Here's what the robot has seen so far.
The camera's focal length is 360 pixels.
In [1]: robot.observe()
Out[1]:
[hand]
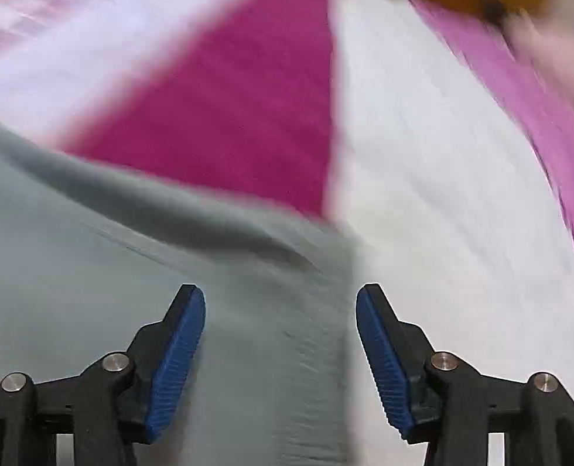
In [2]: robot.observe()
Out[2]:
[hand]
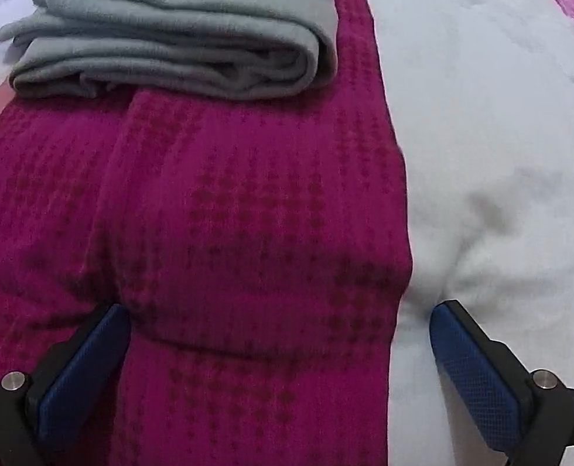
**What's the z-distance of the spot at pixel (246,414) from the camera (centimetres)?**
8.7 cm.

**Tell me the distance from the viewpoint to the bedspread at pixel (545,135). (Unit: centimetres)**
15.6 cm.

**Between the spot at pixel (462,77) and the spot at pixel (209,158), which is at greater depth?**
The spot at pixel (462,77).

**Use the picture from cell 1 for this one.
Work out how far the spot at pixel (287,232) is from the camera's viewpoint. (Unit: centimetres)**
18.8 cm.

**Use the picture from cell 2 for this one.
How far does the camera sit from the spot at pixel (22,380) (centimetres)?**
6.2 cm.

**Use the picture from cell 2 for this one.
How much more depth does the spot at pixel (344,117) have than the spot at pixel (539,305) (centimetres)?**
2.9 cm.

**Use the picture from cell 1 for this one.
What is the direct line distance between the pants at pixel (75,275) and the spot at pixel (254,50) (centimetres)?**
35.0 cm.

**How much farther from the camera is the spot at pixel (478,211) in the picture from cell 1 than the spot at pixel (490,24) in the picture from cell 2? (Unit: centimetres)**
7.8 cm.

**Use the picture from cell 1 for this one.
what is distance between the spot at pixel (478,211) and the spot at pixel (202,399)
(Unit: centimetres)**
27.5 cm.

